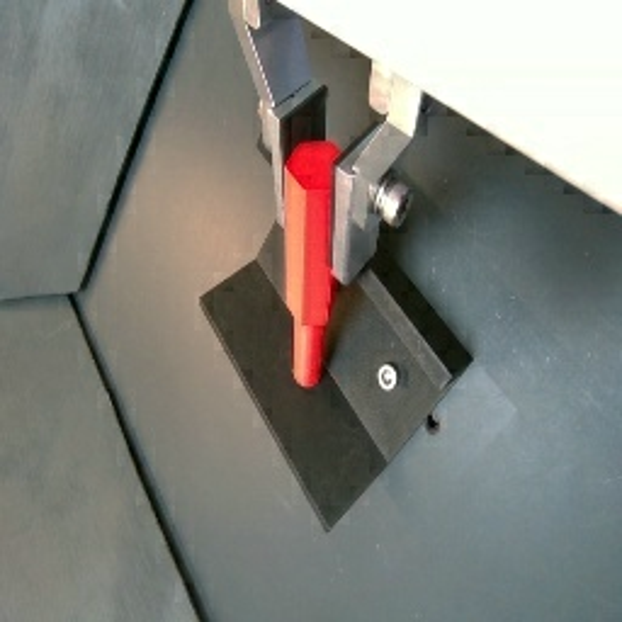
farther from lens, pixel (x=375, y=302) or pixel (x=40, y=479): pixel (x=40, y=479)
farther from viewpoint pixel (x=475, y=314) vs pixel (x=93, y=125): pixel (x=93, y=125)
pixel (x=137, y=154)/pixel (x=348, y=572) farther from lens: pixel (x=137, y=154)
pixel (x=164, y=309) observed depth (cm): 29.8
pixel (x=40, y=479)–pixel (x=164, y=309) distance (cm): 14.3
